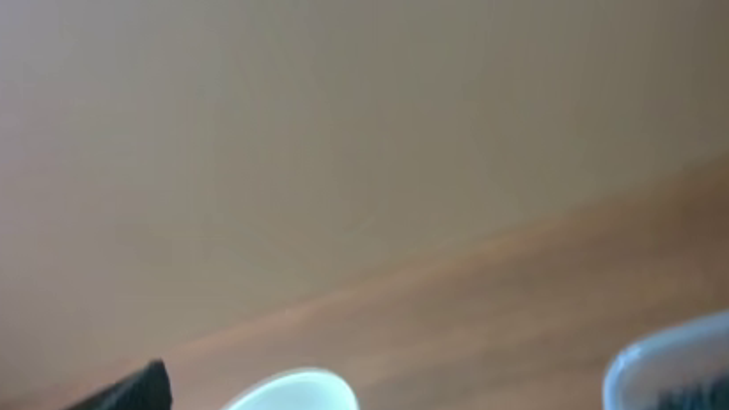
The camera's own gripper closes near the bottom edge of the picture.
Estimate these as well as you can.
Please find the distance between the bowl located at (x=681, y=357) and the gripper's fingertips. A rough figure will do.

~0.35 meters

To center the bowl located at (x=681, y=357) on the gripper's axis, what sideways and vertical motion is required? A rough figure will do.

0.16 meters to the right, 0.20 meters down

